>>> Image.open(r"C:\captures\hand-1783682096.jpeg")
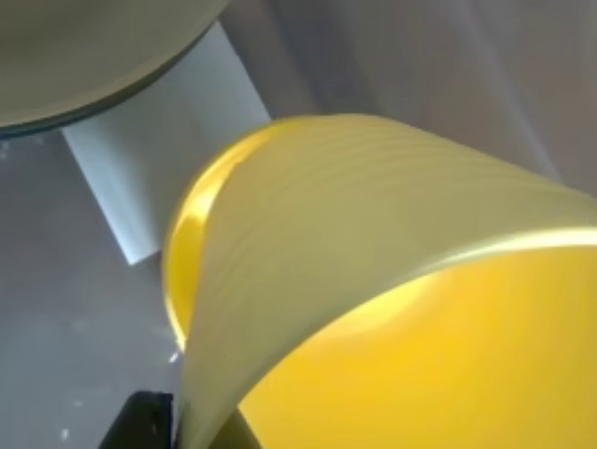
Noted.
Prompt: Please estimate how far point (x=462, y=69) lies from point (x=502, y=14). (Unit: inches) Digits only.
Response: 1.2

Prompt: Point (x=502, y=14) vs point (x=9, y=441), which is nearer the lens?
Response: point (x=9, y=441)

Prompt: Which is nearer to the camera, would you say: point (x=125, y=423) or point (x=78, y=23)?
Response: point (x=125, y=423)

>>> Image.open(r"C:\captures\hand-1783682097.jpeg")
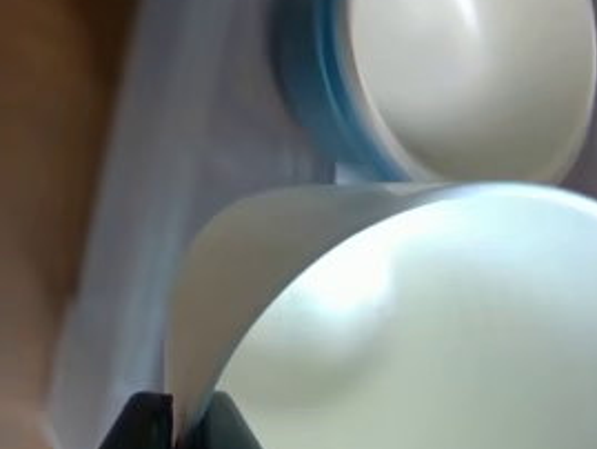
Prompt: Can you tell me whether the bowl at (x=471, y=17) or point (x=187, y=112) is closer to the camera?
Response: point (x=187, y=112)

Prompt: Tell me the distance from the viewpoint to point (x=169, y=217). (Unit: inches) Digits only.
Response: 14.9

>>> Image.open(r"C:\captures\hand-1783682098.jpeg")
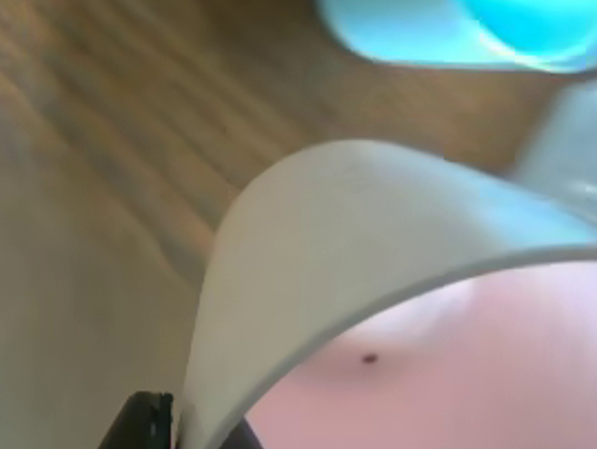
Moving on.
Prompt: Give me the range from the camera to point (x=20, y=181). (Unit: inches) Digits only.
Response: 9.1

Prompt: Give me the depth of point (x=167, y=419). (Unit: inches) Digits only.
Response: 3.4

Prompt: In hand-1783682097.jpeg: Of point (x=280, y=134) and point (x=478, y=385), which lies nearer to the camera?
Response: point (x=478, y=385)

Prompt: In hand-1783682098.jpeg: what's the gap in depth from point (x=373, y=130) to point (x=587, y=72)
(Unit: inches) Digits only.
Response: 1.8

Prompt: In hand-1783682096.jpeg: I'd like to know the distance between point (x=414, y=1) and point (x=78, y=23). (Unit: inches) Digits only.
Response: 5.5

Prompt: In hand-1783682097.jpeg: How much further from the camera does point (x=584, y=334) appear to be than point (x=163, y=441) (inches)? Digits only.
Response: 2.1

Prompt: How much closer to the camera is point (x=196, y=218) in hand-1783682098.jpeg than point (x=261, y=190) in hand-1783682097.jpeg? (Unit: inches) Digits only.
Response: 5.8

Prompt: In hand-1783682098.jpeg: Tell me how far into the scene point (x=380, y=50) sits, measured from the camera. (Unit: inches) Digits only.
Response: 10.6

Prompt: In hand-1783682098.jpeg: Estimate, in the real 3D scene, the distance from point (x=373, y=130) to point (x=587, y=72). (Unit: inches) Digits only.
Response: 4.4

